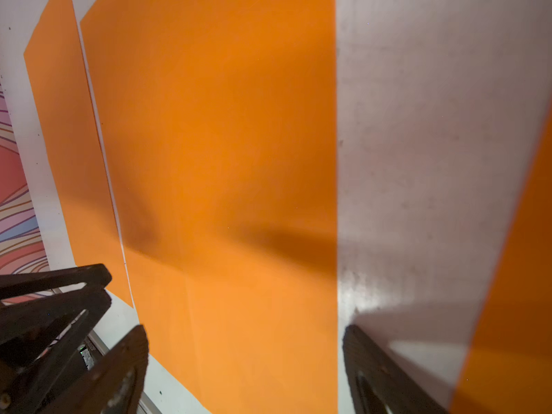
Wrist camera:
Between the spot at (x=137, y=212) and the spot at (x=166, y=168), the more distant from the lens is the spot at (x=137, y=212).
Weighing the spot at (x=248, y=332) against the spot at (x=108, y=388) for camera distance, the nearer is the spot at (x=108, y=388).
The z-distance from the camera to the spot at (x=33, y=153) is 14.5 inches.
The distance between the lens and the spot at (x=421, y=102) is 2.9 inches.
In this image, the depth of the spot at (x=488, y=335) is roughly 3.1 inches.
